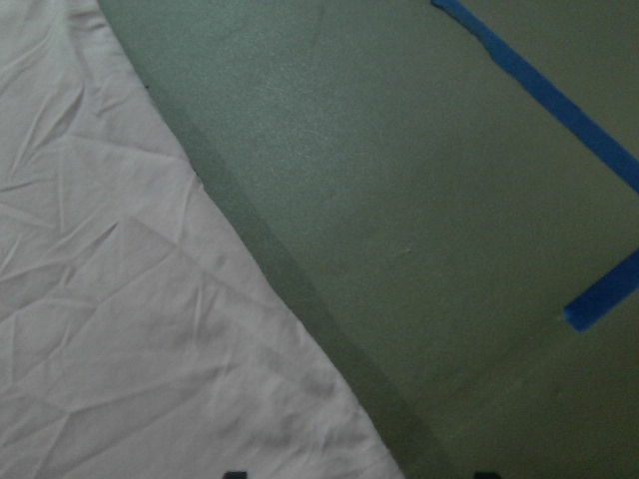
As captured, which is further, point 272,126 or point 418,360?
point 272,126

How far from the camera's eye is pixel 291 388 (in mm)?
170

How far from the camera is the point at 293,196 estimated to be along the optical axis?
19.6 cm

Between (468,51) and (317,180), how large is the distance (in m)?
0.091

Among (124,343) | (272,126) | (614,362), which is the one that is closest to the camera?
(614,362)

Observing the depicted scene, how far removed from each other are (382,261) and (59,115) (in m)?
0.171

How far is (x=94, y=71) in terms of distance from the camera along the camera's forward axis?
0.229 metres

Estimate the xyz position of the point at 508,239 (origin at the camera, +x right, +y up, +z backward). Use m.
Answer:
(0.073, -0.001, -0.179)

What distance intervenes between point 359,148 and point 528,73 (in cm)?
8.1

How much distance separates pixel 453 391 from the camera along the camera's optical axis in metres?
0.165

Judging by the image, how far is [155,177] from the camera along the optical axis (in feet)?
0.677

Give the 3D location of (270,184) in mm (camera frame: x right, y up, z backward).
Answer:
(-22, 23, -199)

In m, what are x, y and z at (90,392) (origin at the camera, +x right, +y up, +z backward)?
(-0.090, -0.060, -0.179)

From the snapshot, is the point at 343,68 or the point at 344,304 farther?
the point at 343,68

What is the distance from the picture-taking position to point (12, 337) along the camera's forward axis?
0.190m

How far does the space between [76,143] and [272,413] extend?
0.154 meters

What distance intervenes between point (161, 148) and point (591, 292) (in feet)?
0.615

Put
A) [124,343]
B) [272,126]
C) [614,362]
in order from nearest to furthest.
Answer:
[614,362], [124,343], [272,126]

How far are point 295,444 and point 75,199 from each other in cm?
14.3

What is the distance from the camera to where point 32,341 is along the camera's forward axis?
189 mm

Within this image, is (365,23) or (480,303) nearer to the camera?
(480,303)

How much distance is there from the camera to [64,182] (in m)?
0.211

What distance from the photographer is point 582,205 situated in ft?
0.591
